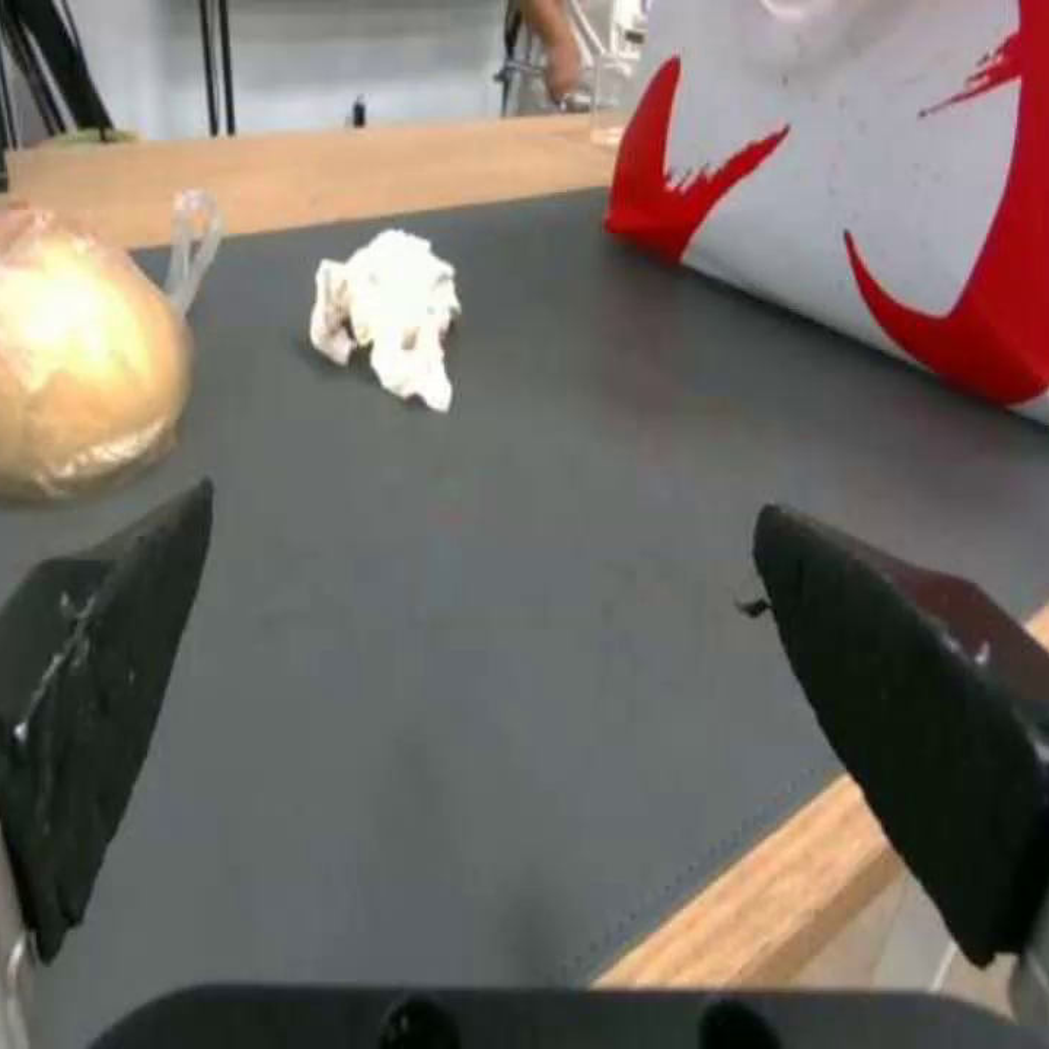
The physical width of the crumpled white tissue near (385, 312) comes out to 6.5 cm.
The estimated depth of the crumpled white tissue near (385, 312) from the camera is 29.9 cm.
